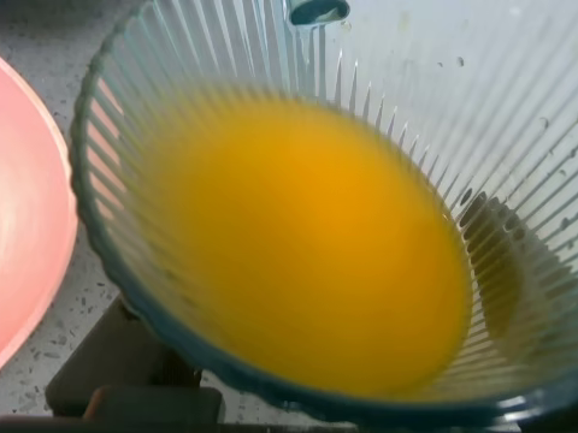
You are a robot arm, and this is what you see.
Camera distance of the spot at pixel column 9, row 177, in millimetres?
150 mm
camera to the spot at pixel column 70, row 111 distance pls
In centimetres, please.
22.4 cm
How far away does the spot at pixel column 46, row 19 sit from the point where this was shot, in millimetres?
239 mm
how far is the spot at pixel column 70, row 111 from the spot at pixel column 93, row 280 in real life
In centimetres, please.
9.8 cm
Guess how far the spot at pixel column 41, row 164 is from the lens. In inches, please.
5.5 in
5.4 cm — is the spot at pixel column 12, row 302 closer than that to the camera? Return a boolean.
false
